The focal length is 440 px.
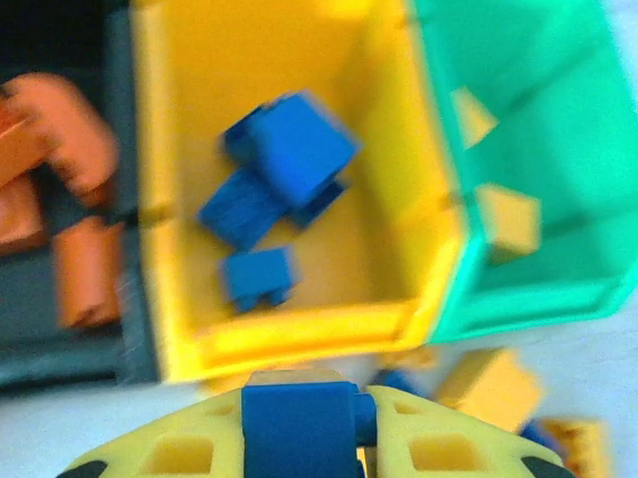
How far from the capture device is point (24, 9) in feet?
0.630

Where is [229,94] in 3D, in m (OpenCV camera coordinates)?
(-0.051, -0.083, 0.252)

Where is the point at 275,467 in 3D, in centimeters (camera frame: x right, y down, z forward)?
(-0.6, 3.3, 6.2)

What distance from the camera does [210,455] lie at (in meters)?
0.068

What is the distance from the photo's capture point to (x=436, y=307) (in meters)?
0.198

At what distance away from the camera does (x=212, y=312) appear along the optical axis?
0.216 metres

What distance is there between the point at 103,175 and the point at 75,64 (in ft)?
0.270

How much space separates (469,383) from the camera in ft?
0.715

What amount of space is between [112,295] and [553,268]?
248 mm

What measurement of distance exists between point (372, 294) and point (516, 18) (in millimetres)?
170

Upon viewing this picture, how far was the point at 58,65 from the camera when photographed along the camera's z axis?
22.8 cm

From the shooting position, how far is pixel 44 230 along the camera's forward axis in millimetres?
203

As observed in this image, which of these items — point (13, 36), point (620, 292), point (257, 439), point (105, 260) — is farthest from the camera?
point (620, 292)

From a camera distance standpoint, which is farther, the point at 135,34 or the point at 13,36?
the point at 13,36

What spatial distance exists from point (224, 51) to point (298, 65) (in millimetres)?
43

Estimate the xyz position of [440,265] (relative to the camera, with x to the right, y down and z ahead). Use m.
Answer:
(0.051, 0.011, 0.184)

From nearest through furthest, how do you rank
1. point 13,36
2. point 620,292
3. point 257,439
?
1. point 257,439
2. point 13,36
3. point 620,292

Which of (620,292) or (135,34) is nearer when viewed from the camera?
(135,34)

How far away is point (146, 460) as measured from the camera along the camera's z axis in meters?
0.061

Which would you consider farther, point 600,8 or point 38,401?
point 600,8

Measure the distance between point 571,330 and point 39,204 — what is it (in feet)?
1.014

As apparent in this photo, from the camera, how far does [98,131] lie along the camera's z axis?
196 millimetres

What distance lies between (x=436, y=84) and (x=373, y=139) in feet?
0.138
